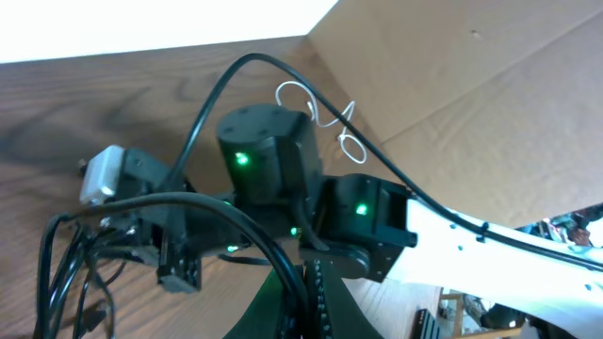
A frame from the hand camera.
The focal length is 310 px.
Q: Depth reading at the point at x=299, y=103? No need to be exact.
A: Maybe 74 cm.
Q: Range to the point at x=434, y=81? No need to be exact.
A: 81 cm or so.
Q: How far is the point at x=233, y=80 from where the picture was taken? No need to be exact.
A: 62 cm.
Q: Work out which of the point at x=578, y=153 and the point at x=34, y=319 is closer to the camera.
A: Pretty sure it's the point at x=34, y=319.
